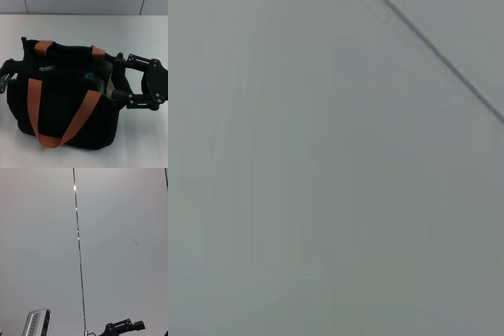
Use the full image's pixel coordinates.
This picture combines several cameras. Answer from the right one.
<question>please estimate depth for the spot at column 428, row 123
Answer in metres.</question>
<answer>0.581 metres.</answer>
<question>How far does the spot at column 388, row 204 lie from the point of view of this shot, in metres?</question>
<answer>0.553 metres.</answer>
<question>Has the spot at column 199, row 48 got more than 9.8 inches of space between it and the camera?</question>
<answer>Yep.</answer>
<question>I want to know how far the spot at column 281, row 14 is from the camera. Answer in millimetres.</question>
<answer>589 millimetres.</answer>
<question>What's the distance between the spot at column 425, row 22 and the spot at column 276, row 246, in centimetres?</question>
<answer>17.2 centimetres.</answer>
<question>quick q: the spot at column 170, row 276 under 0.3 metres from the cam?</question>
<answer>Nope.</answer>
